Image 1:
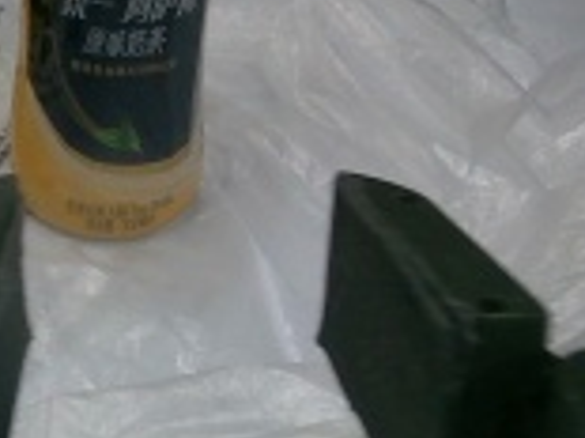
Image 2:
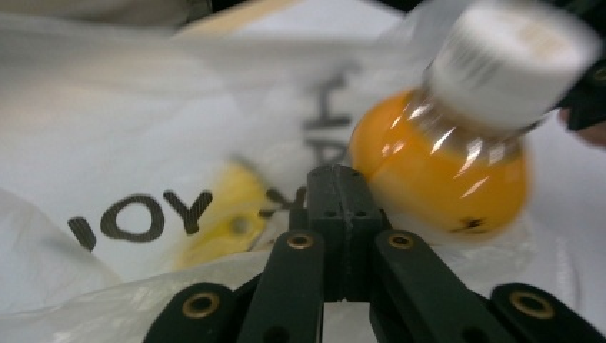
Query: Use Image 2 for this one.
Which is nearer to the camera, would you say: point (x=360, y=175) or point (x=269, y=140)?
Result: point (x=360, y=175)
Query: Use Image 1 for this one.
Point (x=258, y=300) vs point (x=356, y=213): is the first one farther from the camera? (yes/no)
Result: yes
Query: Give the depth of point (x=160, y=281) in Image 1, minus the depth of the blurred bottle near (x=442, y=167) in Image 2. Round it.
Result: 0.14 m
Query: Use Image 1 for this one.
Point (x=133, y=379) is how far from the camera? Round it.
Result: 0.22 m
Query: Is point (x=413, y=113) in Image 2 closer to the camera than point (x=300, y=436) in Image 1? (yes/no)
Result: yes
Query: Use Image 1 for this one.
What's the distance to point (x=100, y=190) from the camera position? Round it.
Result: 0.23 m
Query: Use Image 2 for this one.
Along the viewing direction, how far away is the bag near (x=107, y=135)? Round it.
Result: 0.24 m
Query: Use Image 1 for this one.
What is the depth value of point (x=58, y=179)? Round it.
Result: 0.23 m
